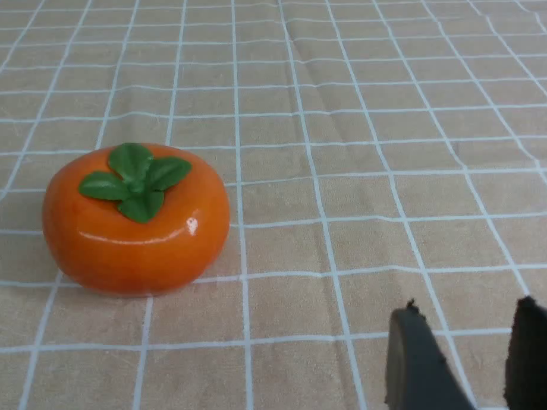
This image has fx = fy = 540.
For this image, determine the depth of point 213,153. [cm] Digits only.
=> 36.2
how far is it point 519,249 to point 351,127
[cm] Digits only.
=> 14.2
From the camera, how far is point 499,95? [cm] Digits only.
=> 42.0
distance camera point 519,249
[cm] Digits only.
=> 29.8
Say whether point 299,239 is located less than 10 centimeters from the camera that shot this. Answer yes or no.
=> No.
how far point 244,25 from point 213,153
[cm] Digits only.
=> 19.7
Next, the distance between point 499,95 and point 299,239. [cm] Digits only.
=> 22.2
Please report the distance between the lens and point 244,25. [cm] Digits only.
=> 50.8
